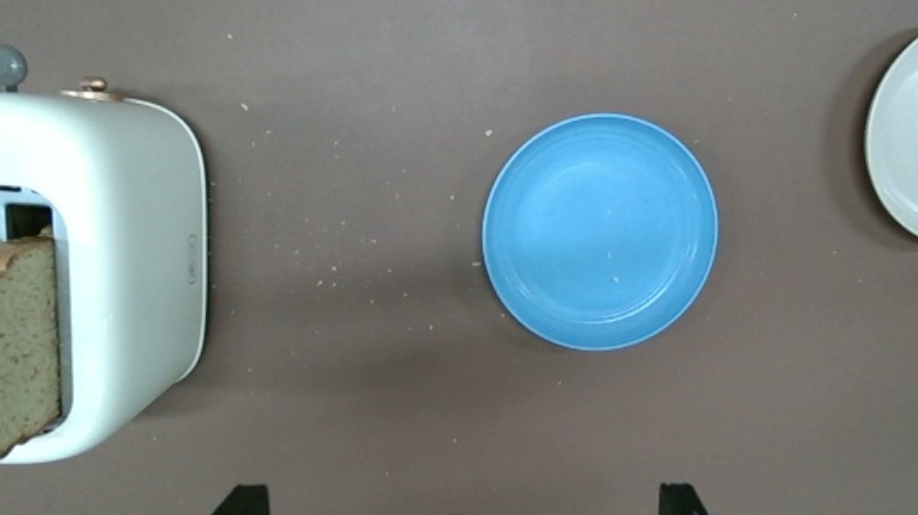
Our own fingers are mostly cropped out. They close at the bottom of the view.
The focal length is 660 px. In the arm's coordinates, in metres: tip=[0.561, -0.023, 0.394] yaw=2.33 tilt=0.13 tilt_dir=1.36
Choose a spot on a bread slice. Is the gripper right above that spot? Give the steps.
Bread slice: at (11, 369)
Where the gripper would land: (460, 229)
Offset right in the picture ~ -0.240 m
Offset up in the picture ~ -0.035 m
Picture right, in the arm's axes = (cos(yaw), sin(yaw)) = (cos(2.33), sin(2.33)) = (-0.688, 0.725)
Picture up, in the arm's axes = (-sin(yaw), cos(yaw)) = (-0.725, -0.688)
Move = offset right * picture right + offset up * picture up = -0.240 * (-0.688, 0.725) + (-0.035) * (-0.725, -0.688) = (0.190, -0.150) m
Goal = tip + move = (0.561, -0.023) + (0.190, -0.150) = (0.751, -0.173) m
Length of the move = sqrt(0.190**2 + (-0.150)**2) = 0.242 m
Lined up (within 0.02 m)? 0.242 >= 0.02, so no
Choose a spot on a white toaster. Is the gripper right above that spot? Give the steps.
White toaster: at (101, 165)
Where the gripper would land: (460, 229)
Offset right in the picture ~ -0.205 m
Offset up in the picture ~ 0.069 m
Picture right, in the arm's axes = (cos(yaw), sin(yaw)) = (cos(2.33), sin(2.33)) = (-0.688, 0.725)
Picture up, in the arm's axes = (-sin(yaw), cos(yaw)) = (-0.725, -0.688)
Move = offset right * picture right + offset up * picture up = -0.205 * (-0.688, 0.725) + 0.069 * (-0.725, -0.688) = (0.091, -0.196) m
Goal = tip + move = (0.561, -0.023) + (0.091, -0.196) = (0.652, -0.219) m
Length of the move = sqrt(0.091**2 + (-0.196)**2) = 0.216 m
Lined up (within 0.02 m)? 0.216 >= 0.02, so no
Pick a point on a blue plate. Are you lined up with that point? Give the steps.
Blue plate: at (599, 215)
Where the gripper would land: (460, 229)
Offset right in the picture ~ 0.118 m
Offset up in the picture ~ 0.009 m
Picture right, in the arm's axes = (cos(yaw), sin(yaw)) = (cos(2.33), sin(2.33)) = (-0.688, 0.725)
Picture up, in the arm's axes = (-sin(yaw), cos(yaw)) = (-0.725, -0.688)
Move = offset right * picture right + offset up * picture up = 0.118 * (-0.688, 0.725) + 0.009 * (-0.725, -0.688) = (-0.088, 0.079) m
Goal = tip + move = (0.561, -0.023) + (-0.088, 0.079) = (0.473, 0.056) m
Length of the move = sqrt((-0.088)**2 + 0.079**2) = 0.118 m
Lined up (within 0.02 m)? 0.118 >= 0.02, so no
